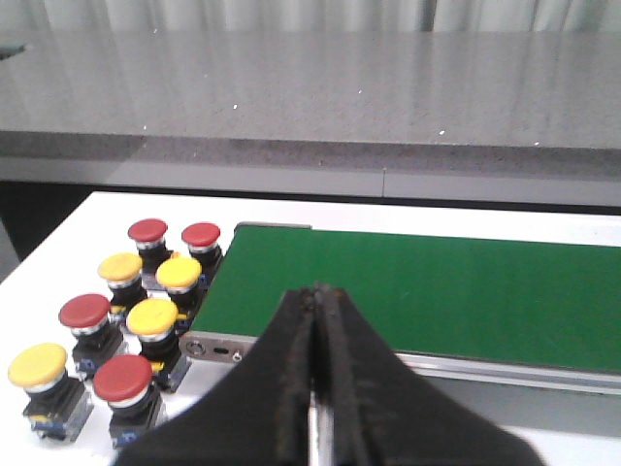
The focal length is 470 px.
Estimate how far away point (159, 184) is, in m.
0.68
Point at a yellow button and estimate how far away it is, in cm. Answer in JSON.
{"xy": [40, 363], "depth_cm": 33.8}
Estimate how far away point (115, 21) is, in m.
1.14
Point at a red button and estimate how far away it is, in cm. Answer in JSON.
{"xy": [82, 311], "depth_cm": 38.1}
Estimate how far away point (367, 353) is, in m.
0.09
